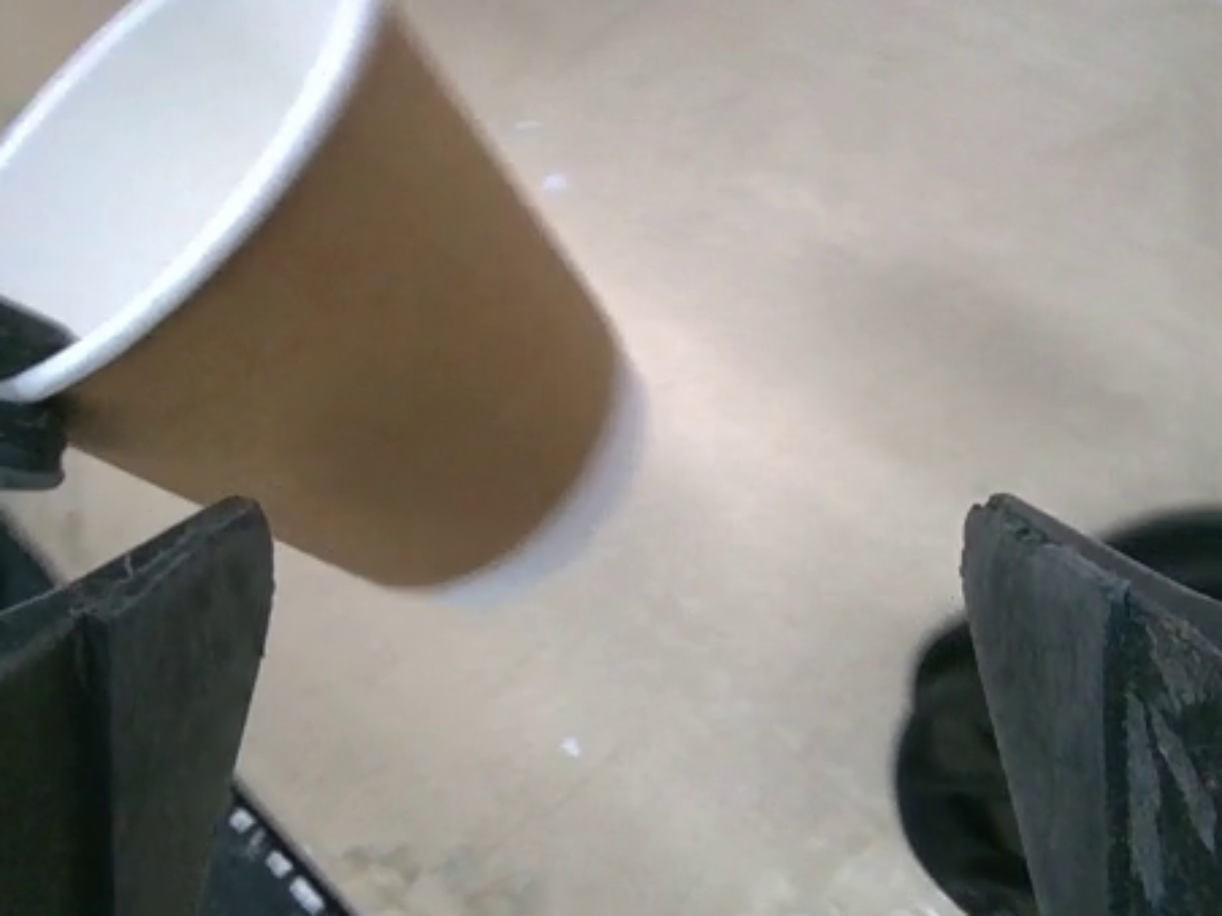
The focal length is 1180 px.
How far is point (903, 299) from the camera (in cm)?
30.1
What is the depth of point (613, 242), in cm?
34.2
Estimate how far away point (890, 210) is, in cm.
30.4
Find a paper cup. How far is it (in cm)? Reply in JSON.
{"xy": [245, 204], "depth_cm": 13.4}
